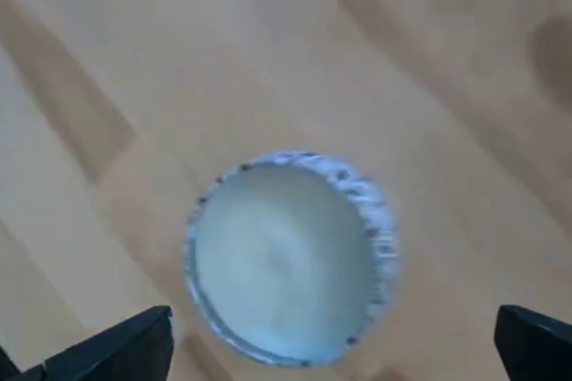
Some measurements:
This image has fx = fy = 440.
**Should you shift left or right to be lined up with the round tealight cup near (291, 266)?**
left

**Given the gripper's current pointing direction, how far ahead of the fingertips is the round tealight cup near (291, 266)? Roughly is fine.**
1 inch

